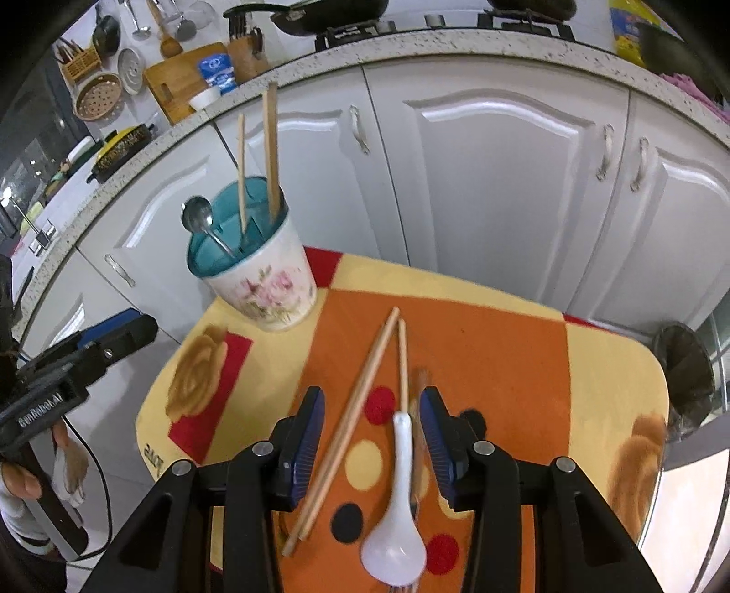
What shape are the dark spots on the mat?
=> The dark spots are round.
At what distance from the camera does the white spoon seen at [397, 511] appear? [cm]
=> I'd estimate 17.6cm.
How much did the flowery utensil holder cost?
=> The photo can't tell me that.
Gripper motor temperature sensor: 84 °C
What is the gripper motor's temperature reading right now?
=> It reads 84 °C.
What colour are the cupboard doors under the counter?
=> The cupboard doors are white.
